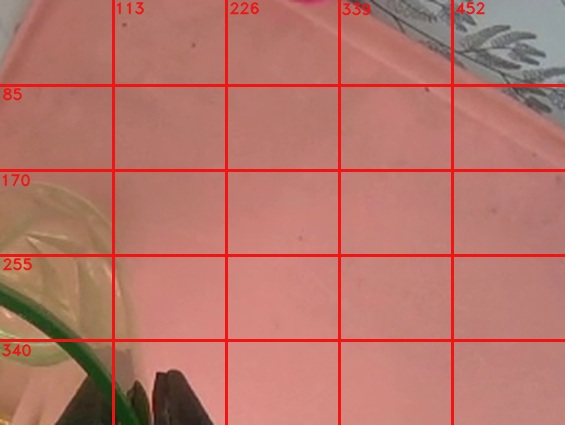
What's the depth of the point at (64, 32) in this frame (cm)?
27.1cm.
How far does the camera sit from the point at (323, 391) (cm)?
29.1cm.
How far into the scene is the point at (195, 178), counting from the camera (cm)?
28.0cm.
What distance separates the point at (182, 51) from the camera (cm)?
27.6cm.
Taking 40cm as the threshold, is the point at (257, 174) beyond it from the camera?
No.
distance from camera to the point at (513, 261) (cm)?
29.3cm.
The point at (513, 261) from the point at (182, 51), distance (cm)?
14.1cm.
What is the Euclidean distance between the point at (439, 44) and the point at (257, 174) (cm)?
7.7cm.
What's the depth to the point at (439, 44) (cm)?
28.7cm.
